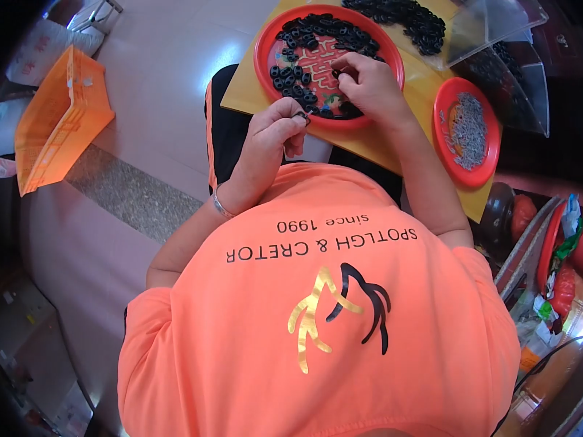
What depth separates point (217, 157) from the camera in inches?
15.84

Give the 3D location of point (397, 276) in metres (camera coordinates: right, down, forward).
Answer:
(0.084, 0.045, 0.158)

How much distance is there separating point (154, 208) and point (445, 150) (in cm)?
102.9

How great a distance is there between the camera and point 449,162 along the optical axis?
347 mm

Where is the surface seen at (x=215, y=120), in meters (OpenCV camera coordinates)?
(-0.149, -0.191, 0.387)

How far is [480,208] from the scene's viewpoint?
38.6cm

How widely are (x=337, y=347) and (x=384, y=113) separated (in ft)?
0.850

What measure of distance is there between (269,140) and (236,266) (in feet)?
0.396

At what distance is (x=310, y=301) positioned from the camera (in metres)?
0.156

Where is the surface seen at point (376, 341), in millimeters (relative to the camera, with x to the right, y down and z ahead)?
(59, 87, 133)

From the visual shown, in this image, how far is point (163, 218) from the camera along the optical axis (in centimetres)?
86.0

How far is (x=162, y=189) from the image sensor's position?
0.826m

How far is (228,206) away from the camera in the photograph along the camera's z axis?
0.253 meters

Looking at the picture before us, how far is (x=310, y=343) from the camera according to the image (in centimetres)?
13.2

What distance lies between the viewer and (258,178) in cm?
23.4

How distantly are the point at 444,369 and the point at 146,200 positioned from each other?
1.071 metres

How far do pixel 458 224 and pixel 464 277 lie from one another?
0.143 m
